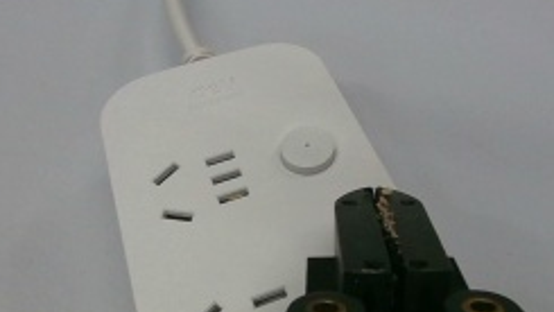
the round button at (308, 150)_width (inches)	0.6
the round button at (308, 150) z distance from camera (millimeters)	129
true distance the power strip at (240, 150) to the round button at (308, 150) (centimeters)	1.8
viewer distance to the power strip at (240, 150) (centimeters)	13.1
